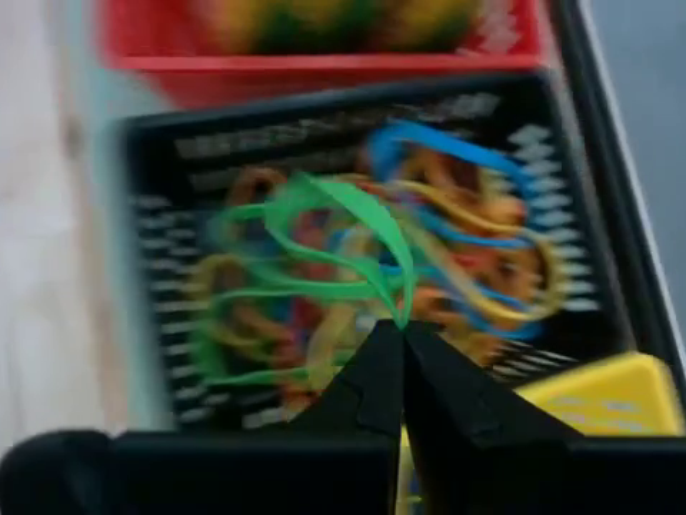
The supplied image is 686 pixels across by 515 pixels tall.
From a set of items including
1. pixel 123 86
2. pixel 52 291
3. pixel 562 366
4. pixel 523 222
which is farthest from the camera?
pixel 123 86

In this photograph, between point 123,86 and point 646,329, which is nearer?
point 123,86

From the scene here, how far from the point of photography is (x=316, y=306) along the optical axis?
17.0 centimetres

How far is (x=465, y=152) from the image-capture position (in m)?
0.19

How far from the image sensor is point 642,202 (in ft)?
1.28

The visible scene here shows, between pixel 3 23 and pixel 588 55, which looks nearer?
pixel 3 23

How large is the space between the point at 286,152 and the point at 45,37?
271 mm

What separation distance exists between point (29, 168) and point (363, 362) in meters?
0.33

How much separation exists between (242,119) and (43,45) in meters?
0.27

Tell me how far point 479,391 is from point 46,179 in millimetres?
339

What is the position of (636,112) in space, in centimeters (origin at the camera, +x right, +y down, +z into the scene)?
(98.3, -48.5, 151.3)

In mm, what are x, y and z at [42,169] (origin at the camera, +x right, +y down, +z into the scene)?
(-202, -59, 317)

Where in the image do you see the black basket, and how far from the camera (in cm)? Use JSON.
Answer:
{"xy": [172, 149], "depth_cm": 15.4}

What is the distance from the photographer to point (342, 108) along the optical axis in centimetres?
15.8

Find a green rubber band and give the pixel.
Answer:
[329, 236]

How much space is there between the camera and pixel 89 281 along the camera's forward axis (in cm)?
31.1

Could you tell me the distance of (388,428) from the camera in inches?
2.33

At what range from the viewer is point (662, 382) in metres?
0.16

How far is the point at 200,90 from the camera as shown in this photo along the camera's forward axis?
0.16 meters
